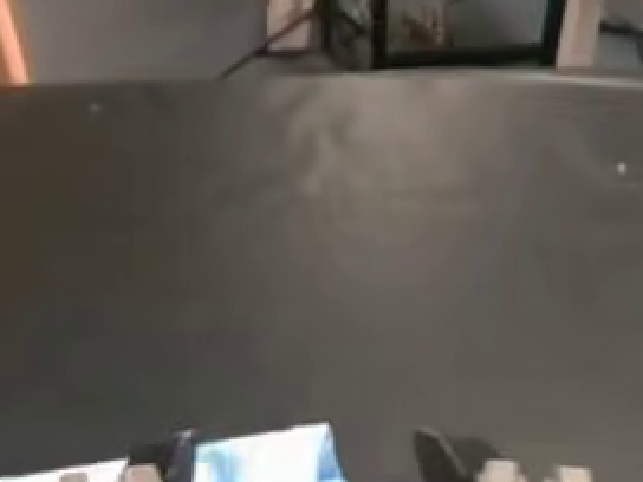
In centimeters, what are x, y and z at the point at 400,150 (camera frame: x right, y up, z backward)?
(3.9, 4.6, -40.1)

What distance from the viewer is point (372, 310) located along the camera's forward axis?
0.992ft

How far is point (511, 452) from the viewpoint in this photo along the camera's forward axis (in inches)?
9.75

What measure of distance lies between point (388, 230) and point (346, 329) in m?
0.067

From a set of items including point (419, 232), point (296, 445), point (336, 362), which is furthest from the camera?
point (419, 232)

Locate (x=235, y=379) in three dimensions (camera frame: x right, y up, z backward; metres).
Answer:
(-0.031, -0.049, -0.274)

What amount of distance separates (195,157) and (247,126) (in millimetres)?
39

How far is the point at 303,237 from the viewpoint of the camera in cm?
34.2

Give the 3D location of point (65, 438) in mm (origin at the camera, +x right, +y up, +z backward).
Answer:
(-86, -66, -253)

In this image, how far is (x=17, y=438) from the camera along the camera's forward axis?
0.253m

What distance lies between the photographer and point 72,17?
2.932 metres

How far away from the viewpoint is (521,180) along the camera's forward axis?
376 mm

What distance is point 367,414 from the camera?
0.260 metres

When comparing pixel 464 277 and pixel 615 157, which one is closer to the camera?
pixel 464 277

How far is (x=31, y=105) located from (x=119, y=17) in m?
2.643

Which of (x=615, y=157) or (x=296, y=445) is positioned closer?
(x=296, y=445)

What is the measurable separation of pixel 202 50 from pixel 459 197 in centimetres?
239.7

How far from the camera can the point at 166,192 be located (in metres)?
0.372

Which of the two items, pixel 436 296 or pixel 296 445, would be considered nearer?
pixel 296 445

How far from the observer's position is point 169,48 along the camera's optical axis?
8.736 ft

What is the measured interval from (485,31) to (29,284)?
8.425ft

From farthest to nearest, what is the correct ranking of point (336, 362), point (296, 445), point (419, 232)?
point (419, 232)
point (336, 362)
point (296, 445)

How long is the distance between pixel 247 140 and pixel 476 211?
0.421 ft
